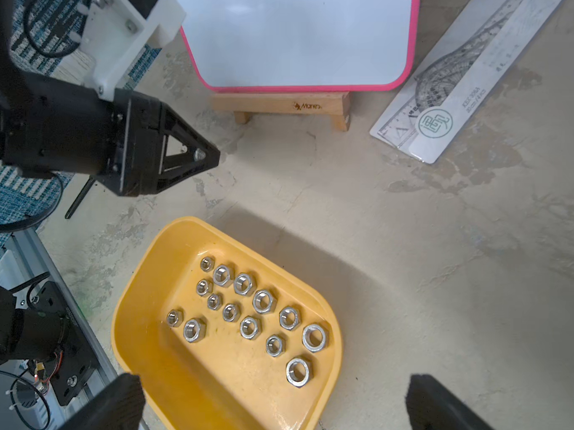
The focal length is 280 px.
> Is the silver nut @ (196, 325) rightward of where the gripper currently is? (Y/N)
N
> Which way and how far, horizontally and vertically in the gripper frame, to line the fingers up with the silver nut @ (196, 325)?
left by 9.8 centimetres, down by 16.6 centimetres
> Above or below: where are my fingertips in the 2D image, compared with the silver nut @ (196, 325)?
below
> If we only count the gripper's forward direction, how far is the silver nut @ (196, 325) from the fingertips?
20.3 centimetres
